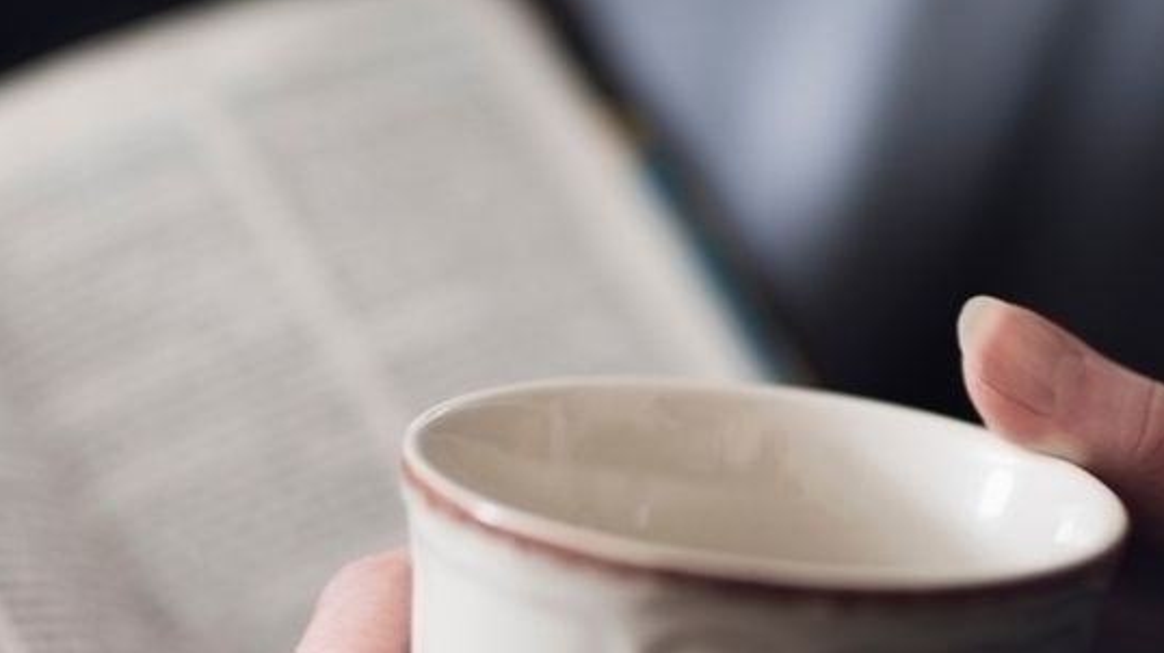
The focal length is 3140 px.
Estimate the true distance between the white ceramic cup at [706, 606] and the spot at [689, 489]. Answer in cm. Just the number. 7.2
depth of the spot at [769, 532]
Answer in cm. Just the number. 43.5
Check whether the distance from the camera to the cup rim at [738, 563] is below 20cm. Nope
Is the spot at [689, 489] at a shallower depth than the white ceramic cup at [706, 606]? Nope
